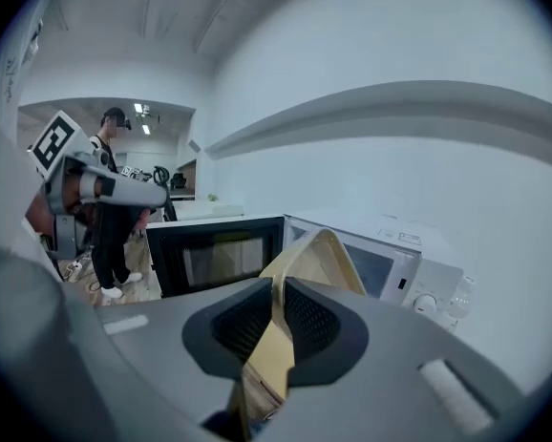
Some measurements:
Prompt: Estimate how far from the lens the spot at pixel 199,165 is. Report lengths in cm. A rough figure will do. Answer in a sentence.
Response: It's about 217 centimeters away.

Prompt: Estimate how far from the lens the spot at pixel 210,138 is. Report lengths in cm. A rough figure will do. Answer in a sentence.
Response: It's about 173 centimeters away.

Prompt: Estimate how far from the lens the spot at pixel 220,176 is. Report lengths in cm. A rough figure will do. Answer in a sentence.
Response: It's about 193 centimeters away.

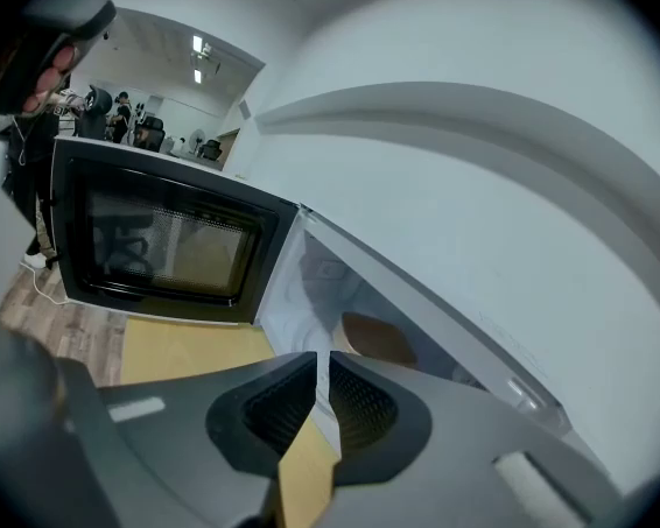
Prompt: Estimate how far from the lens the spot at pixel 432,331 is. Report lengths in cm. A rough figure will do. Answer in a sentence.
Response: It's about 13 centimeters away.

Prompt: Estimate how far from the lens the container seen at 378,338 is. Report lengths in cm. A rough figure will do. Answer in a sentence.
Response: It's about 31 centimeters away.

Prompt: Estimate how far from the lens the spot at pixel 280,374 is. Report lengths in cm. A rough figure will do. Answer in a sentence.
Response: It's about 7 centimeters away.

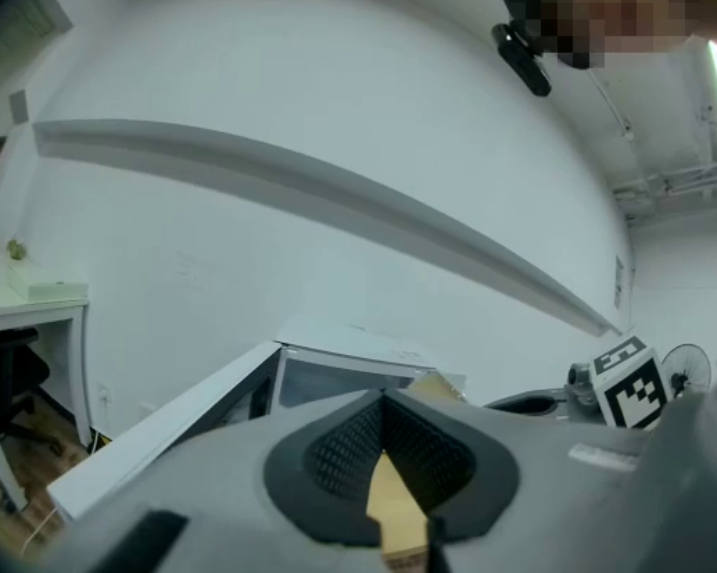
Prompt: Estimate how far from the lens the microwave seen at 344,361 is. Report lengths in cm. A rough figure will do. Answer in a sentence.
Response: It's about 41 centimeters away.

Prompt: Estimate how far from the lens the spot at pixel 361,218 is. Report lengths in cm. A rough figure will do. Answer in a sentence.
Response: It's about 82 centimeters away.

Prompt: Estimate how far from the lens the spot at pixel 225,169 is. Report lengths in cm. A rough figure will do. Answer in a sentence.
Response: It's about 71 centimeters away.

